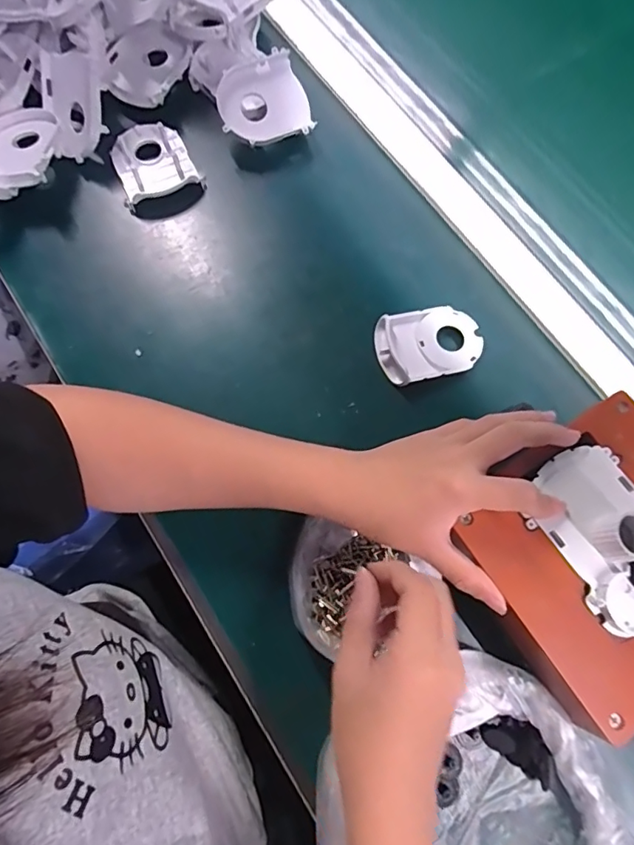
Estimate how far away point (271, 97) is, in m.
0.449
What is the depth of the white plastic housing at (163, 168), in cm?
45.3
